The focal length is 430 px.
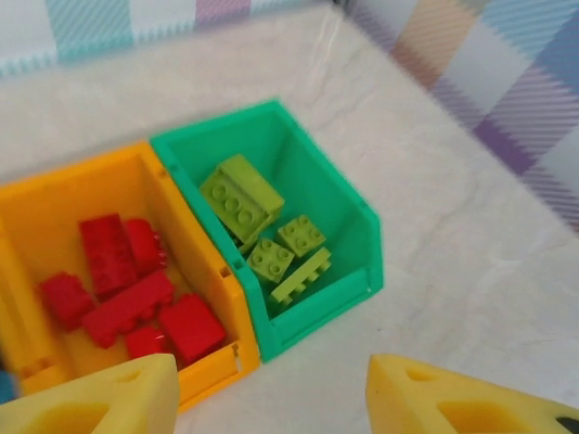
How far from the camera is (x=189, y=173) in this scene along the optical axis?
35.8 cm

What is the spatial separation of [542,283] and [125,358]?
0.396m

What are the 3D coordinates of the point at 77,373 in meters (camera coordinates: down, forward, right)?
(0.108, 0.284, -0.146)

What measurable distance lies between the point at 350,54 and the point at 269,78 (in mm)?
133

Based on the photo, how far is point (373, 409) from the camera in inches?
3.53

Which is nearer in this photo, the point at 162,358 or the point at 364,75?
the point at 162,358

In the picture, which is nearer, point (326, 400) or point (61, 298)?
point (61, 298)

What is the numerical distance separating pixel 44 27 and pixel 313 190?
334mm

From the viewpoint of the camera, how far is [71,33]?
451 mm

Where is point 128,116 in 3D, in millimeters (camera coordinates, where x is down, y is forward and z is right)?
(-102, 423, -163)

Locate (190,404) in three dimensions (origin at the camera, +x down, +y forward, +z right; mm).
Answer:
(120, 270, -64)

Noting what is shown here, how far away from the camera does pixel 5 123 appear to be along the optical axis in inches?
15.13

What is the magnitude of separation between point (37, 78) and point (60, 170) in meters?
0.203

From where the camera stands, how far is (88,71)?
1.454 feet

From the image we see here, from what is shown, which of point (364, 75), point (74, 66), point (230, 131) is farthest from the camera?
point (364, 75)

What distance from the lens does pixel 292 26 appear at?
57.1cm

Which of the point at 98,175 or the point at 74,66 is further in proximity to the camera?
the point at 74,66

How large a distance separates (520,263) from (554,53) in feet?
0.821

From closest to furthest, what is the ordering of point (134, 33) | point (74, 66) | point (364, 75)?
point (74, 66)
point (134, 33)
point (364, 75)

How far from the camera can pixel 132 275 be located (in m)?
0.314

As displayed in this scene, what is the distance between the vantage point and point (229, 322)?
0.941 feet

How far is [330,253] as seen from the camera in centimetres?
35.2

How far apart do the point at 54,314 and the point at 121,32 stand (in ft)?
1.158
